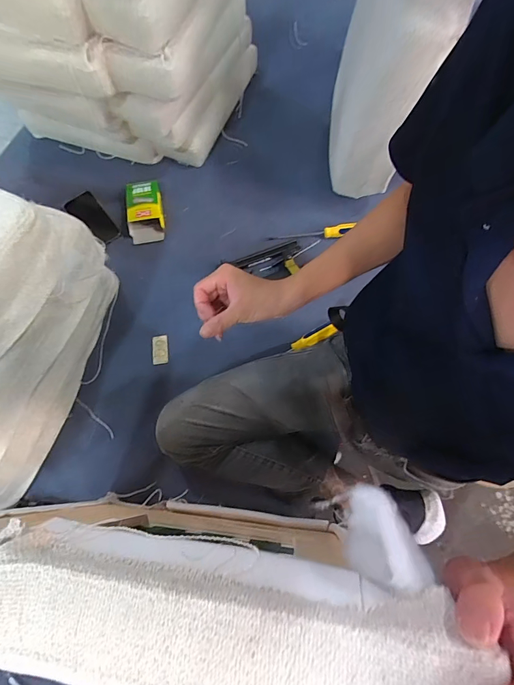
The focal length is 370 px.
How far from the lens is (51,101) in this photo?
2.487ft

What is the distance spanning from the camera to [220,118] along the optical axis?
918 mm

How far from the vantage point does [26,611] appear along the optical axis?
0.809 ft

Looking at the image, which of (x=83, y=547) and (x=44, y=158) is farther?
(x=44, y=158)

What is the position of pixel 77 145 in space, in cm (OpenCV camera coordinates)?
(-46.8, -51.4, 95.5)

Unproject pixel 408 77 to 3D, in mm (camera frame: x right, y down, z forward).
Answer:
(244, -425, 588)

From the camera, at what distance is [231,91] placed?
92.4 cm

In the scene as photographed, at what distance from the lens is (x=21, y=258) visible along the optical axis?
502 millimetres

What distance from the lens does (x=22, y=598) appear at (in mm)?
250

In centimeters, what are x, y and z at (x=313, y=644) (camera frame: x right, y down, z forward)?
(3.3, 17.5, 21.1)

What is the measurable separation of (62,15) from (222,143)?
413mm

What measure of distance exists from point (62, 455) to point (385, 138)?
876mm

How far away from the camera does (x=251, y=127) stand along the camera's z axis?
95.3 centimetres

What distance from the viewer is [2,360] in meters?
0.52

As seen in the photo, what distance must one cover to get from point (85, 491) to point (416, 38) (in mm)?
949

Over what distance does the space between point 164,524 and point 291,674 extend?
39.8cm

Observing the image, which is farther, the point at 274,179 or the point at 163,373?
the point at 274,179

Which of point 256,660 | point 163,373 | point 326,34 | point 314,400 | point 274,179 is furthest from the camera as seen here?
point 326,34

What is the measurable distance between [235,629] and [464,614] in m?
0.13

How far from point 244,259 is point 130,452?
1.555 feet

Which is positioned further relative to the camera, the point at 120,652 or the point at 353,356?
the point at 353,356

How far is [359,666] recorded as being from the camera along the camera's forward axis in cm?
20.5

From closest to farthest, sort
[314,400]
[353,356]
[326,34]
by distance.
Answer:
1. [353,356]
2. [314,400]
3. [326,34]
